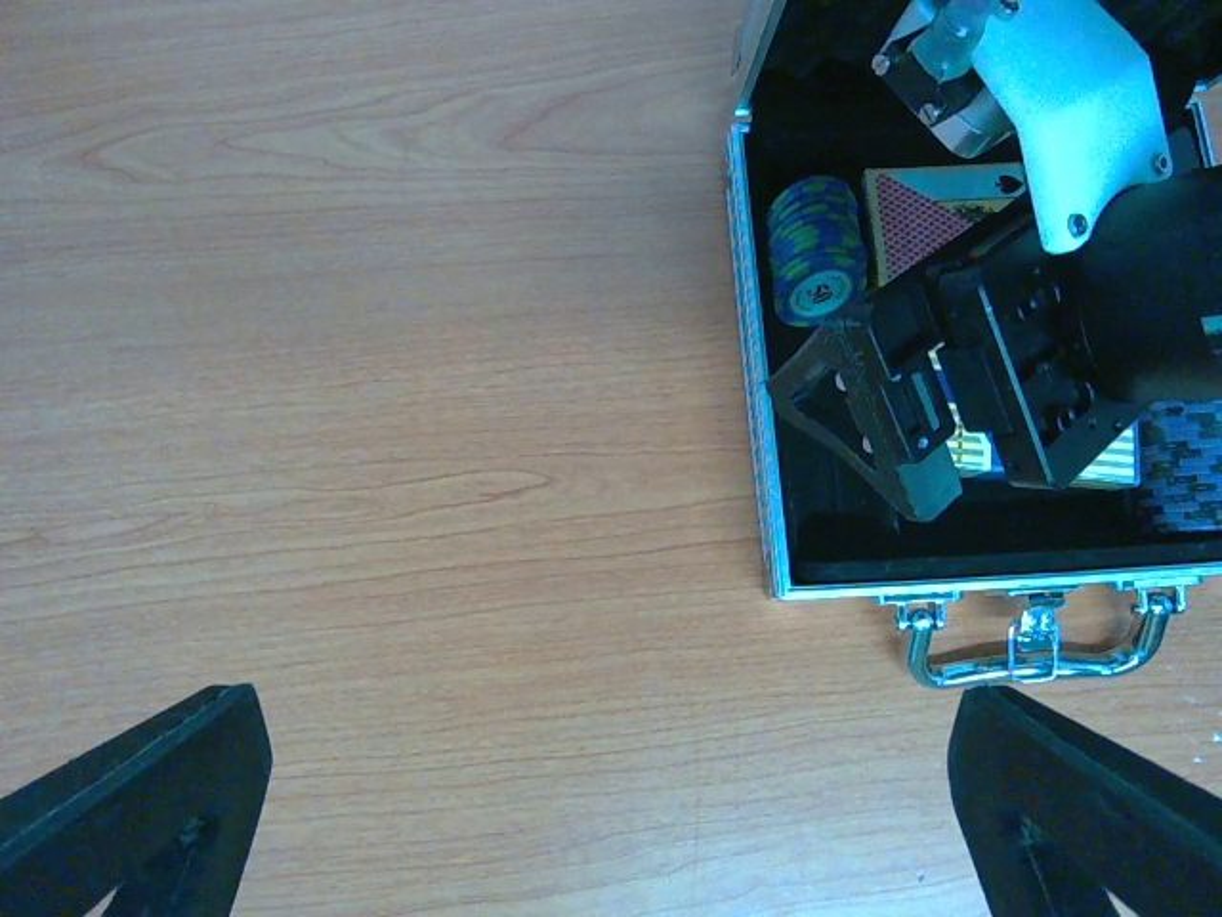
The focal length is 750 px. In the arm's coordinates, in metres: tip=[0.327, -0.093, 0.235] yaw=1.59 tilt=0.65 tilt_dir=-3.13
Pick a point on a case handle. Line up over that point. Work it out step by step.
Case handle: at (1033, 658)
Going straight down, the gripper lands at: (607, 658)
Error right in the picture ≈ 0.174 m
Error up in the picture ≈ 0.000 m
Picture right, in the arm's axes = (cos(yaw), sin(yaw)) = (cos(1.59), sin(1.59)) = (-0.019, 1.000)
Picture up, in the arm's axes = (-sin(yaw), cos(yaw)) = (-1.000, -0.019)
Move = error right * picture right + error up * picture up = 0.174 * (-0.019, 1.000) + 0.000 * (-1.000, -0.019) = (-0.003, 0.174) m
Target = tip + move = (0.327, -0.093) + (-0.003, 0.174) = (0.324, 0.081) m
Distance to move = sqrt((-0.003)^2 + 0.174^2) = 0.174 m
Lined up to begin with (within 0.02 m)? 0.174 >= 0.02, so no
